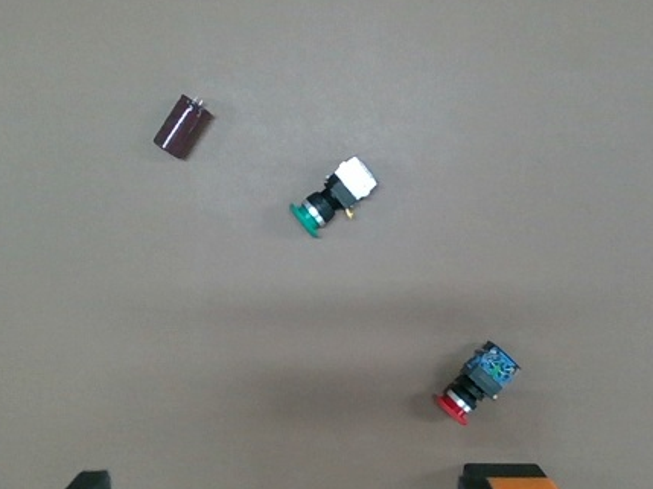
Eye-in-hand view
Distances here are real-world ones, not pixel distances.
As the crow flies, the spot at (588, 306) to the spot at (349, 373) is 24 cm.
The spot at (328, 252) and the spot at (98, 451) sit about 31 cm from each other.
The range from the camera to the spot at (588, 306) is 56 cm.
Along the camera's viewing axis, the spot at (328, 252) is 56 cm out.
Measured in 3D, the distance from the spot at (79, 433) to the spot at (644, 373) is 56 cm.
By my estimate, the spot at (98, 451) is 58 cm from the camera.
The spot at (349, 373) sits 57 cm from the camera.
